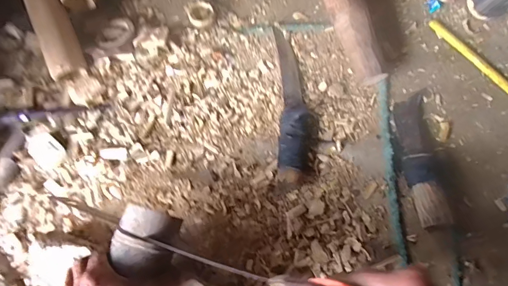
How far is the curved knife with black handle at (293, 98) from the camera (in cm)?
61.9
